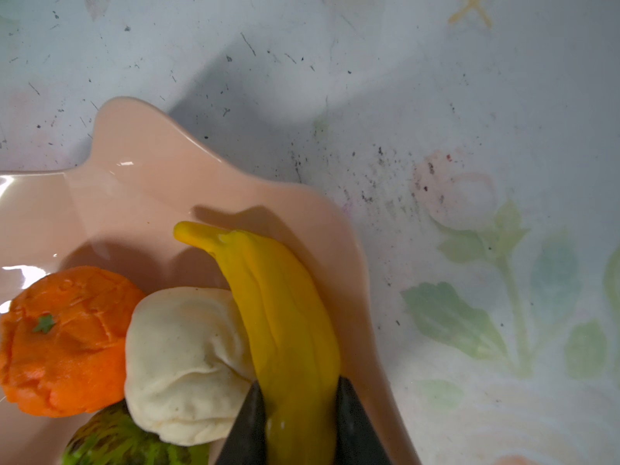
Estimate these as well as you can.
### Tell me the distance between the bowl at (x=145, y=192) and the spot at (x=407, y=378). In centimeters, please. Number only.
16.7

### What's the range from the camera to the bowl at (x=145, y=192)? In centimeters, please. Number only.
13.3

### Given 30 centimetres, is the spot at (x=463, y=417) nearer the camera than that? Yes or no?
yes

### I'm trying to tell which is farther from the camera, the spot at (x=259, y=449) or the spot at (x=407, y=378).
spot at (x=407, y=378)

### Need the farther of the spot at (x=372, y=241) and the spot at (x=251, y=391) from the camera.
spot at (x=372, y=241)

### distance camera the spot at (x=192, y=72)
In centimeters, please. Number only.
17.9

### Range to the spot at (x=345, y=147)? In centimeters, please. Number only.
15.5

